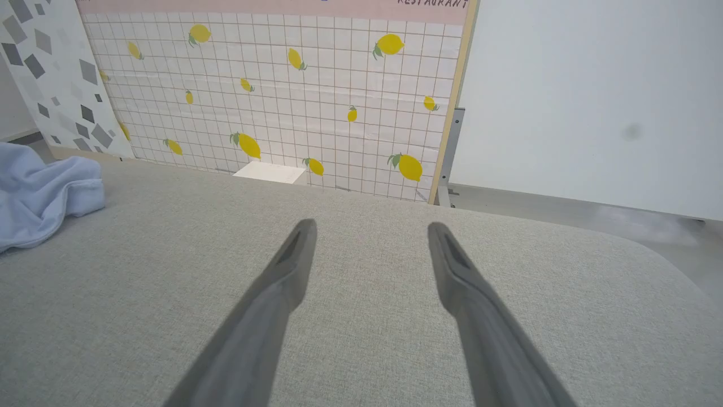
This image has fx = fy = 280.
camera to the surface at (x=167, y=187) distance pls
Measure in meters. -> Roughly 0.449 m
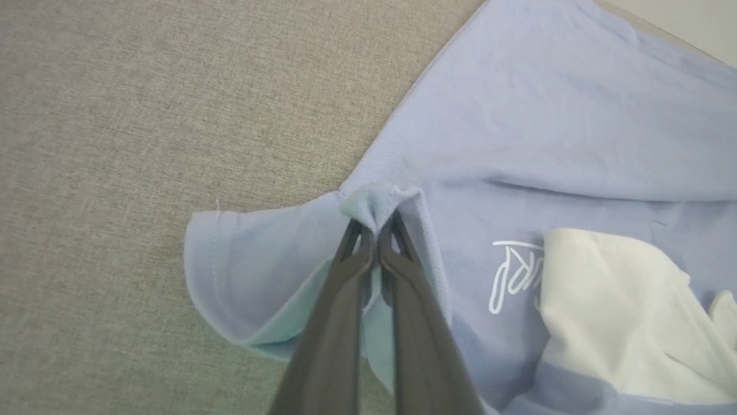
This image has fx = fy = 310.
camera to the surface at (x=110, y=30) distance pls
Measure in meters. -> Roughly 0.149 m
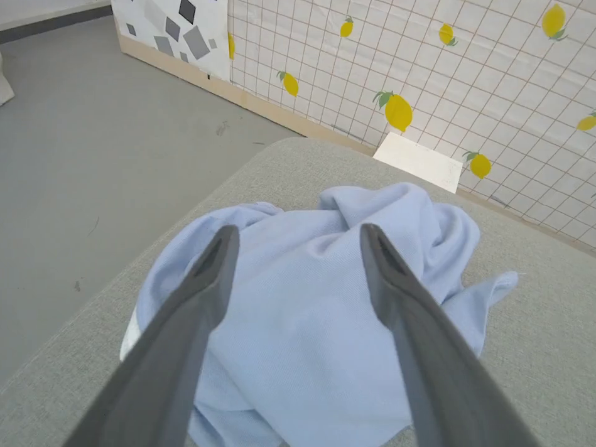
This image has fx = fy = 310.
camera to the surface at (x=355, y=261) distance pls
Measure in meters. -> Roughly 0.188 m
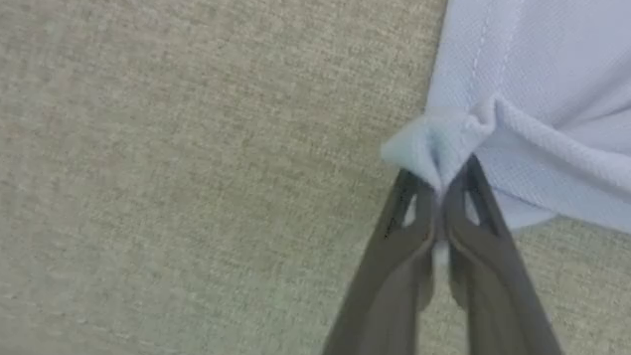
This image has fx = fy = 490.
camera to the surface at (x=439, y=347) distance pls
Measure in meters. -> Roughly 0.125 m
